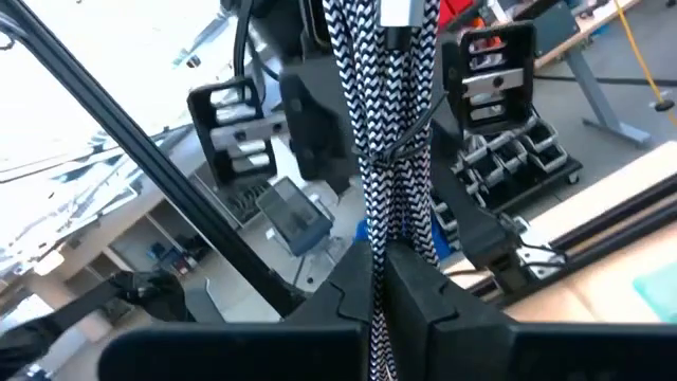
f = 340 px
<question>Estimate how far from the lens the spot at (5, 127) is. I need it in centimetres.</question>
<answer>294 cm</answer>
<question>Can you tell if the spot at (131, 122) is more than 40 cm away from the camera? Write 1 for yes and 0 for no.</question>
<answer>1</answer>
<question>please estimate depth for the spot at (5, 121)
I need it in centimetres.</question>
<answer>291 cm</answer>
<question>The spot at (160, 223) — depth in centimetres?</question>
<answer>485 cm</answer>
